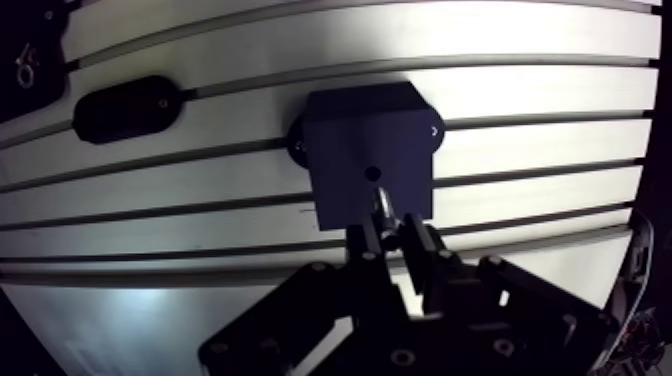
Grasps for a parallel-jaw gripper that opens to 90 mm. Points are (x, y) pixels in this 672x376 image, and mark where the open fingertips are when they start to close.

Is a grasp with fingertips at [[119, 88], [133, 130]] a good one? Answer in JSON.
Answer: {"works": false, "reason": "too_narrow"}

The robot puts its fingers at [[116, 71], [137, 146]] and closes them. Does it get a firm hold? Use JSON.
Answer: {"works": true}

